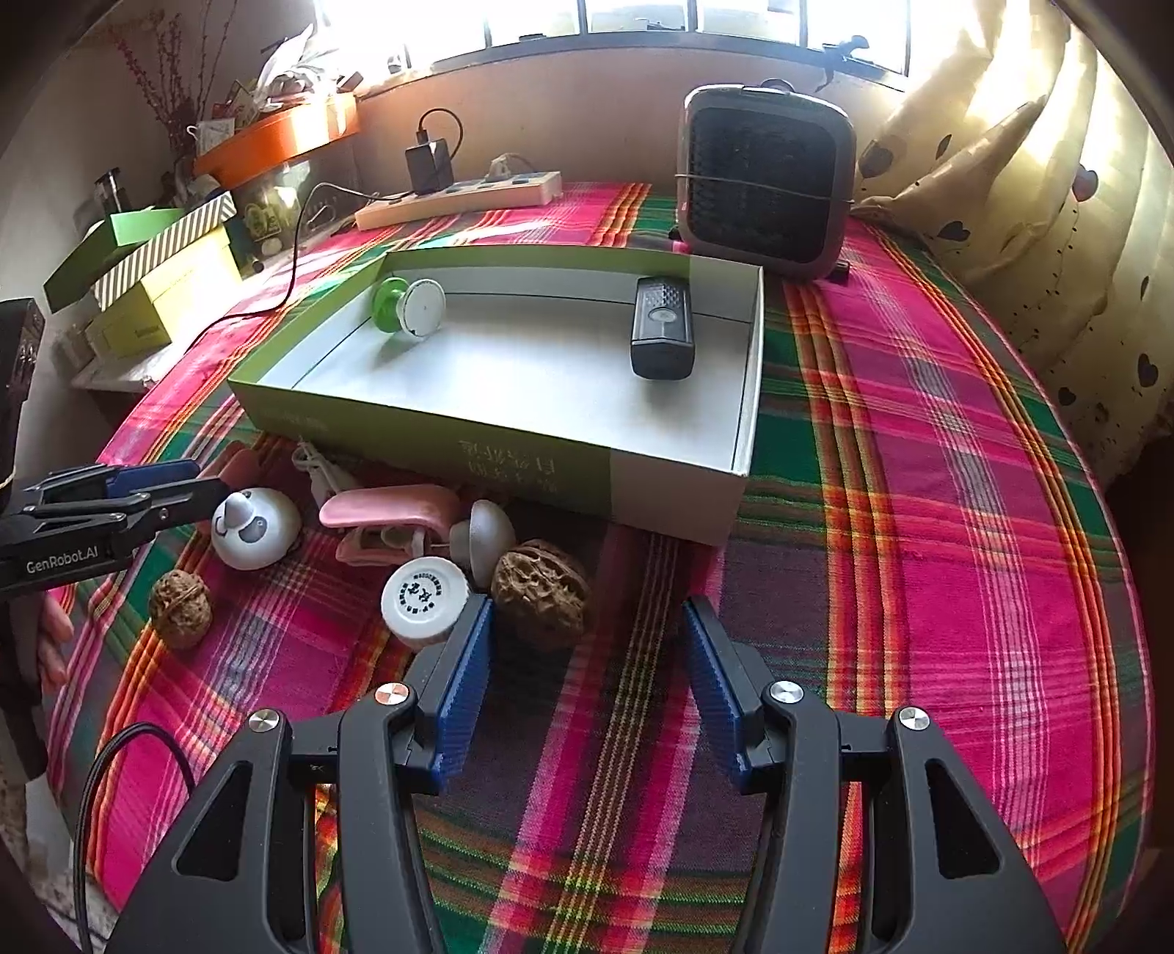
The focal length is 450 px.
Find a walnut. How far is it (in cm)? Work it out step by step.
Location: (540, 588)
Edges: (497, 565), (585, 622)
Size in pixels = sqrt((585 - 497)^2 + (622 - 565)^2) = 105 px
Real size: about 2.7 cm
Distance = focal length * real size / size in pixels = 450 * 2.7 / 105 = 11.6 cm
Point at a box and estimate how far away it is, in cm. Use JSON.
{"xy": [523, 398], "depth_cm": 19.2}
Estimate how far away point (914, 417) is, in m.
0.174
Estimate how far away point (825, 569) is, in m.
0.132
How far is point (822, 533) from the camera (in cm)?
14.1
